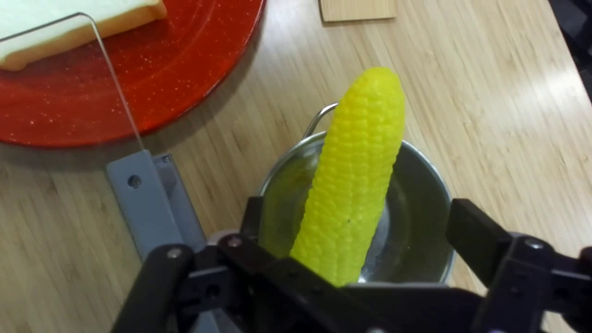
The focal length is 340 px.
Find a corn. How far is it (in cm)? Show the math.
Position in the image: (344, 205)
Endpoints: (318, 164), (388, 185)
Apparent size = sqrt((388 - 318)^2 + (185 - 164)^2) = 73 px
True size: about 3.6 cm
Depth = focal length * true size / apparent size = 340 * 3.6 / 73 = 16.8 cm
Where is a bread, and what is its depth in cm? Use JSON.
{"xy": [118, 15], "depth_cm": 21.1}
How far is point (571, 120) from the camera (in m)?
0.268
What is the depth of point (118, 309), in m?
0.225
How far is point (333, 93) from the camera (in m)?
0.245
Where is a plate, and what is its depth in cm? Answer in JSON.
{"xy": [173, 56], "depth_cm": 22.9}
